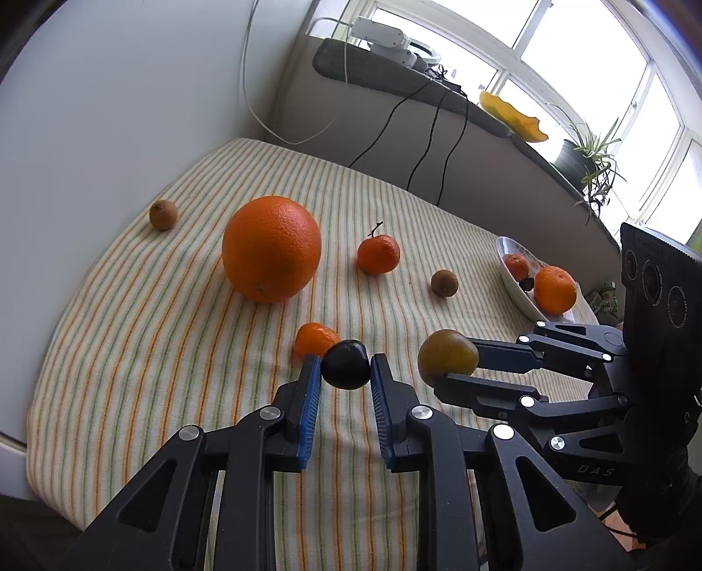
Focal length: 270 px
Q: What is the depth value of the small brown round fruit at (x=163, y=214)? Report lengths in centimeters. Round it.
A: 17 cm
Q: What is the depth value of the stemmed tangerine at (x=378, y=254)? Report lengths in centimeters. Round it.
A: 22 cm
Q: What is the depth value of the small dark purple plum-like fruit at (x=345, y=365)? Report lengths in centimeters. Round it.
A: 12 cm
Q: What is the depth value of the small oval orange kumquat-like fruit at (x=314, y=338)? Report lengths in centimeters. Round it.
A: 15 cm
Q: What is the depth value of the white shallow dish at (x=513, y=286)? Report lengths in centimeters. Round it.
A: 27 cm
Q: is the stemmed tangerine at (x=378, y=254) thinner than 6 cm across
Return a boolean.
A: true
